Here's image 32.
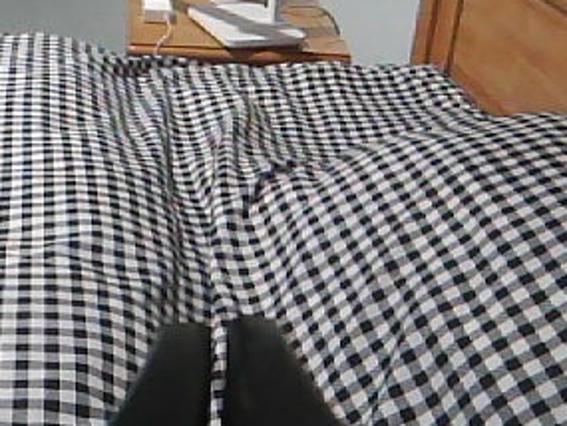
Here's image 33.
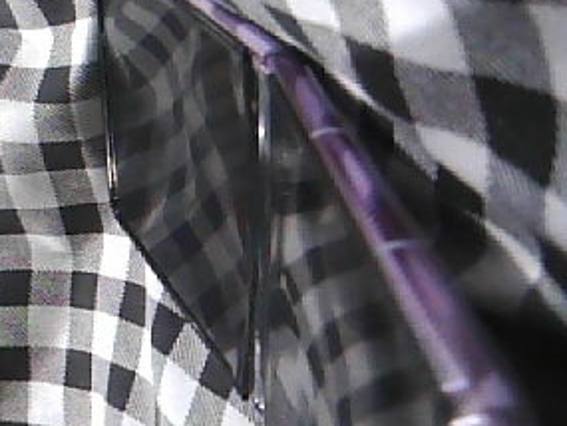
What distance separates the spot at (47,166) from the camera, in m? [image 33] 0.246
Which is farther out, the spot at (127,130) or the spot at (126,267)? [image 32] spot at (127,130)
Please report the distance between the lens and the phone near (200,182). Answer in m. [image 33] 0.180
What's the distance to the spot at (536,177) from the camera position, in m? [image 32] 0.844
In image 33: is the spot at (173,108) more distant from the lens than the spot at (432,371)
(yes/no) Yes
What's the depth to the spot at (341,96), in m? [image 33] 0.134
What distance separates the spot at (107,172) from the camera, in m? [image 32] 1.025
